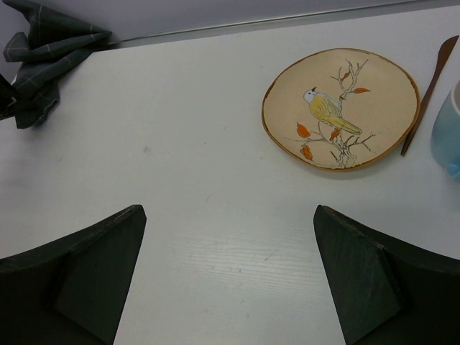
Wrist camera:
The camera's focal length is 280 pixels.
Q1. With 12 o'clock as straight ahead, which is closer to the direction of the plate near (340,108) for a viewer at the camera looking where it looks: 3 o'clock or 9 o'clock?
A1. 3 o'clock

Q2. Suppose you stand behind the camera facing the same way. Which shoulder, left or right, is the plate near (340,108) farther from?
A2. left

Q3. If the image were rotated by four quarter turns, would the wooden utensil near (430,86) sit on the right or left?
A3. right

Q4. If the pale blue cup near (447,129) were slid straight up to the top edge of the photo, would it still be in the right half?
A4. yes

